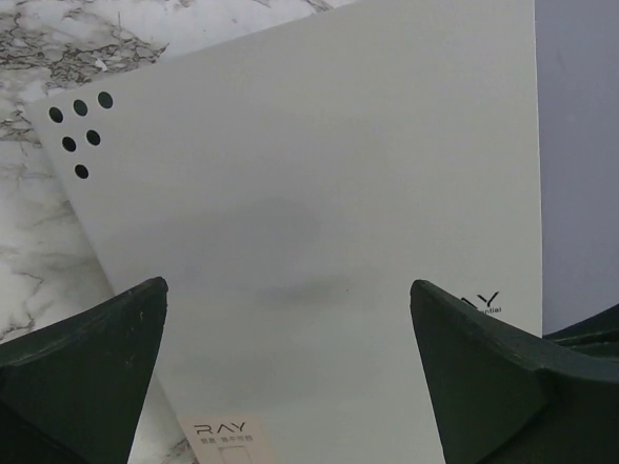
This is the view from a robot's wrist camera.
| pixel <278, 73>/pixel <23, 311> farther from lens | pixel <23, 311> |
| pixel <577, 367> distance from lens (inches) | 2.8 |
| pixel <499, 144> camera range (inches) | 7.3 |
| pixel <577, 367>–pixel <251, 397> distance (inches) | 8.2 |
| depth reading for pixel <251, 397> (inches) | 9.7 |
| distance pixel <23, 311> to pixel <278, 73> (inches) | 9.0 |
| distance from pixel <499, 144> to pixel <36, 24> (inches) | 11.8 |
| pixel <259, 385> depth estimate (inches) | 9.5 |
